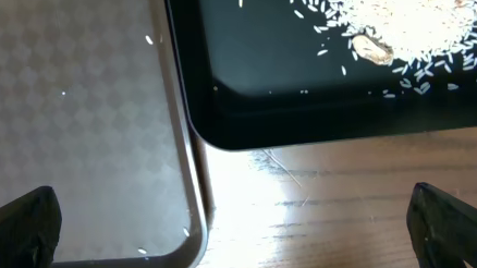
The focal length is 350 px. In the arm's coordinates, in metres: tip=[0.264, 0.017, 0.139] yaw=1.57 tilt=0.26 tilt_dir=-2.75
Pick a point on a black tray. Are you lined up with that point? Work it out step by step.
Black tray: pixel (241, 65)
Spot straight below the gripper: (250, 97)
Gap right in the image ~ -0.007 m
Gap up in the image ~ 0.022 m
Image right, in the arm's axes = (cos(yaw), sin(yaw)) = (cos(1.57), sin(1.57)) = (0.001, 1.000)
Image up, in the arm's axes = (-sin(yaw), cos(yaw)) = (-1.000, 0.001)
Move = gap right * image right + gap up * image up = -0.007 * (0.001, 1.000) + 0.022 * (-1.000, 0.001) = (-0.022, -0.007) m
Target = tip + move = (0.264, 0.017) + (-0.022, -0.007) = (0.242, 0.010) m
Length of the move = sqrt((-0.022)**2 + (-0.007)**2) = 0.023 m
Lined up (within 0.02 m)? 0.023 >= 0.02, so no
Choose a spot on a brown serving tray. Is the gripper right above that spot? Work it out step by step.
Brown serving tray: pixel (45, 132)
Spot straight below the gripper: (250, 97)
Gap right in the image ~ -0.156 m
Gap up in the image ~ -0.032 m
Image right, in the arm's axes = (cos(yaw), sin(yaw)) = (cos(1.57), sin(1.57)) = (0.001, 1.000)
Image up, in the arm's axes = (-sin(yaw), cos(yaw)) = (-1.000, 0.001)
Move = gap right * image right + gap up * image up = -0.156 * (0.001, 1.000) + (-0.032) * (-1.000, 0.001) = (0.032, -0.156) m
Target = tip + move = (0.264, 0.017) + (0.032, -0.156) = (0.296, -0.139) m
Length of the move = sqrt(0.032**2 + (-0.156)**2) = 0.159 m
Lined up (within 0.02 m)? 0.159 >= 0.02, so no
